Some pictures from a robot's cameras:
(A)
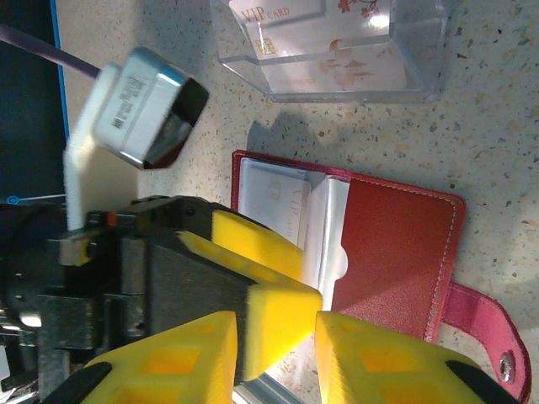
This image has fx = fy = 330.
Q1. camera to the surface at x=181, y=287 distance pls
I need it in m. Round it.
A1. approx. 0.11 metres

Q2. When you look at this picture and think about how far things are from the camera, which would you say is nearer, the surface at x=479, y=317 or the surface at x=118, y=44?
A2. the surface at x=479, y=317

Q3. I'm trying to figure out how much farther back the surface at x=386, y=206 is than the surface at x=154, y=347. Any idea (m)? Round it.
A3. approx. 0.09 metres

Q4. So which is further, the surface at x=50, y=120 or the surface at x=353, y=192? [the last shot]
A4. the surface at x=50, y=120

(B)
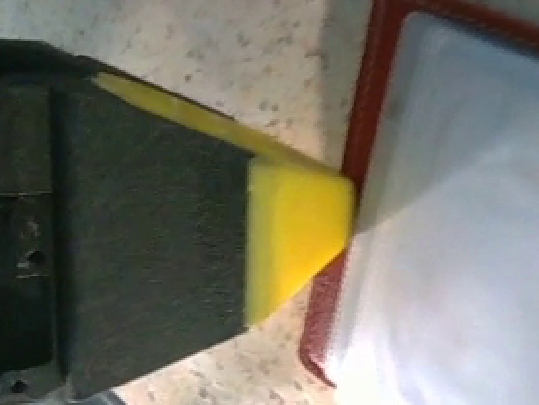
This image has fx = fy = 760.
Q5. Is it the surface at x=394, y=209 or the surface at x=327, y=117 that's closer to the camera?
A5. the surface at x=394, y=209

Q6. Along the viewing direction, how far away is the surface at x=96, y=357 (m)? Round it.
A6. approx. 0.15 metres

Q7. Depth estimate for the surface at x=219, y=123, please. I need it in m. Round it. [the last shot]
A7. approx. 0.16 metres

